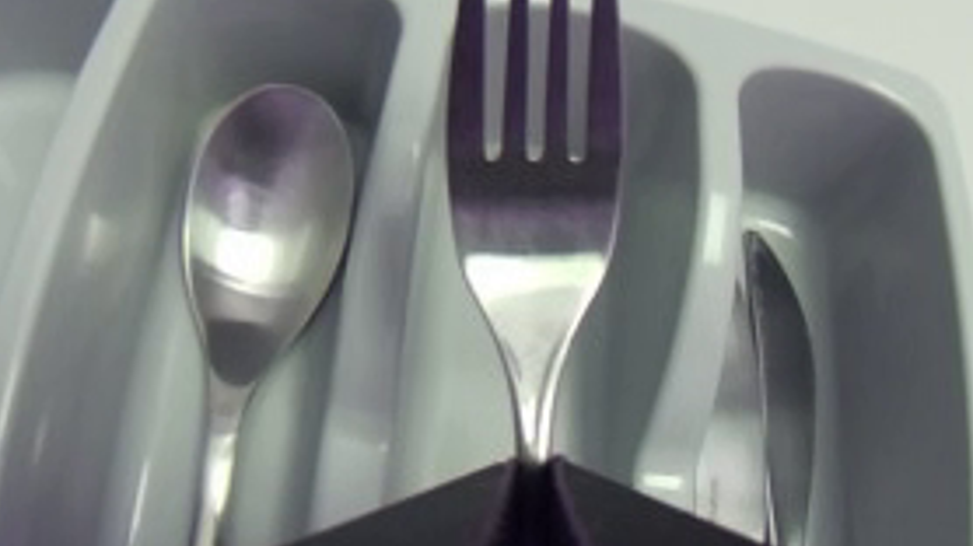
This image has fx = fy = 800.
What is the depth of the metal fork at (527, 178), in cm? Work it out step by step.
Actual size ≈ 2.3 cm
Opposite edges: (449, 178), (617, 178)
Apparent size = 617 − 449 = 168 px
Distance from the camera = focal length × actual size ÷ apparent size = 800 × 2.3 ÷ 168 = 11.0 cm
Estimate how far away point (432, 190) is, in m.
0.161
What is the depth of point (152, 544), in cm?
15.4
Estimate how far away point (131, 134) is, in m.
0.150
